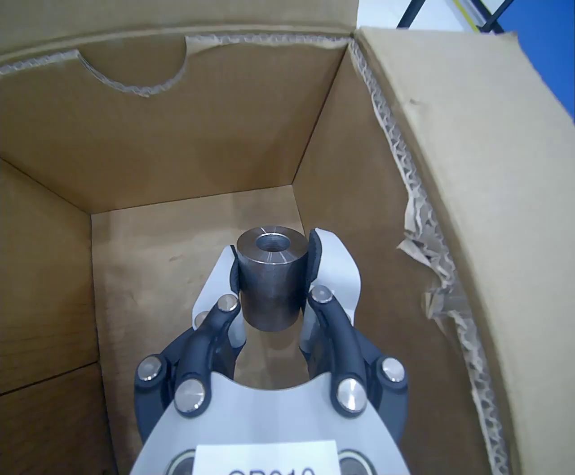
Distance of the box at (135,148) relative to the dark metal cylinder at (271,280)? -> Measured point to point, the dark metal cylinder at (271,280) and the box at (135,148) are 0.144 metres apart.
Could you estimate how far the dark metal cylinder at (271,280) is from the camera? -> By my estimate, the dark metal cylinder at (271,280) is 0.102 metres from the camera.
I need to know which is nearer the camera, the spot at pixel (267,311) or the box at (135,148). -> Of the spot at pixel (267,311) and the box at (135,148), the camera is closer to the spot at pixel (267,311).
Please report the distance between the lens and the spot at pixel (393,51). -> From where the picture was taken, the spot at pixel (393,51) is about 0.111 metres away.
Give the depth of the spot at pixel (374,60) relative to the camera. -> The depth at the spot at pixel (374,60) is 0.110 metres.
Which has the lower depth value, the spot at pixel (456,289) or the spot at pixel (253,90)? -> Between the spot at pixel (456,289) and the spot at pixel (253,90), the one that comes first in depth is the spot at pixel (456,289).
